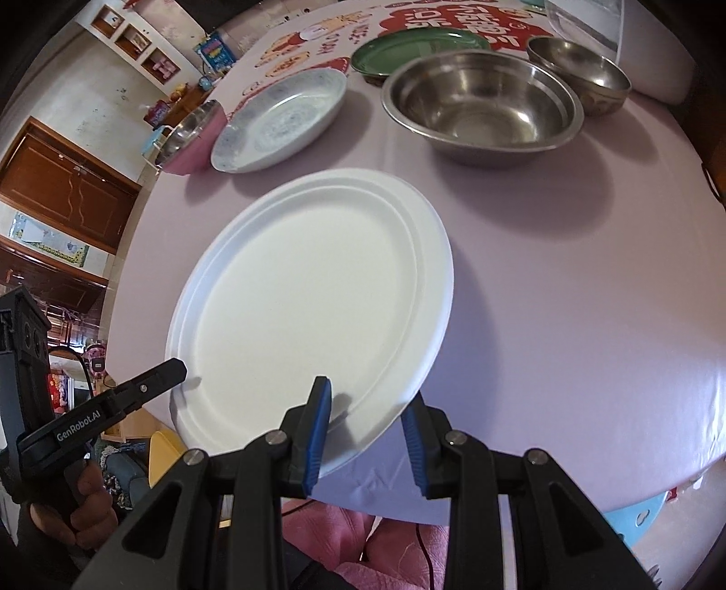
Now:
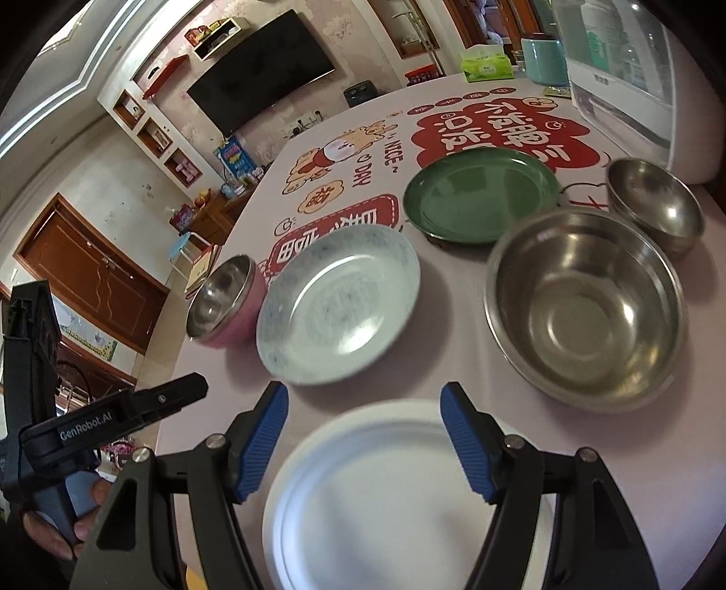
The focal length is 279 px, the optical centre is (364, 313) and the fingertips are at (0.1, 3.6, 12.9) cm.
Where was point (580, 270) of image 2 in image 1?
[485, 96]
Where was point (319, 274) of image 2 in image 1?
[272, 108]
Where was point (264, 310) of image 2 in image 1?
[222, 137]
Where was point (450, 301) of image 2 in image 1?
[371, 114]
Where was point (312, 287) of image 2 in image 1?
[265, 117]
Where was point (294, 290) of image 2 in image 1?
[250, 121]
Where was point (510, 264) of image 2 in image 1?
[412, 82]
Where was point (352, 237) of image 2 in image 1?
[303, 80]
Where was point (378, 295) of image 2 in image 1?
[315, 114]
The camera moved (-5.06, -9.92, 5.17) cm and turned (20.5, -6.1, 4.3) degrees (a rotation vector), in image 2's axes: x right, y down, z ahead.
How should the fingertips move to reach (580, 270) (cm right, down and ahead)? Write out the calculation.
Same point in image 1: (485, 96)
Lens distortion: too large to triangulate
Depth ≈ 17.0 cm
Right of the camera ≈ 17.1 cm
Down from the camera ≈ -3.4 cm
From the fingertips = (right, down, depth) - fingertips = (17.1, -3.4, 17.0) - (0.1, 3.6, 12.9) = (17.0, -7.0, 4.1) cm
Between the fingers? no
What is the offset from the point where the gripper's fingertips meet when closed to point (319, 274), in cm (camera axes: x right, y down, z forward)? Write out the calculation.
Same point in image 1: (272, 108)
Lens distortion: too large to triangulate
Depth ≈ 31.6 cm
Right of the camera = (x - centre x) · depth / focal length = (319 - 364) · 31.6 / 279 = -5.1 cm
Down from the camera = (y - centre y) · depth / focal length = (274 - 313) · 31.6 / 279 = -4.4 cm
From the fingertips = (right, down, depth) - fingertips = (-5.1, -4.4, 31.6) - (0.1, 3.6, 12.9) = (-5.2, -8.0, 18.7) cm
Between the fingers? no
